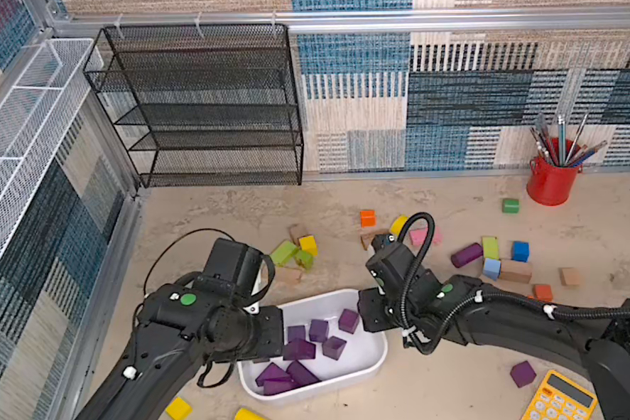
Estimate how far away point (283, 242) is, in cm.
109.9
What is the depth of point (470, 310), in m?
0.635
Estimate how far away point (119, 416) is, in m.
0.459
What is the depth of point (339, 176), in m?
1.261
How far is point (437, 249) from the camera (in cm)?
110.5
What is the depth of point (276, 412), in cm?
88.2
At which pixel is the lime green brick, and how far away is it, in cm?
(284, 251), 108.8 cm
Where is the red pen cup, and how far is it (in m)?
(550, 185), 1.168 m
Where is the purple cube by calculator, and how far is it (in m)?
(524, 377), 0.915 m
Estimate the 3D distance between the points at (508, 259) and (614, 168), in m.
0.409
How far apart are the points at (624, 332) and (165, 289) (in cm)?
47.3
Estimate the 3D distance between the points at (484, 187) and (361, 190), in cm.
28.0
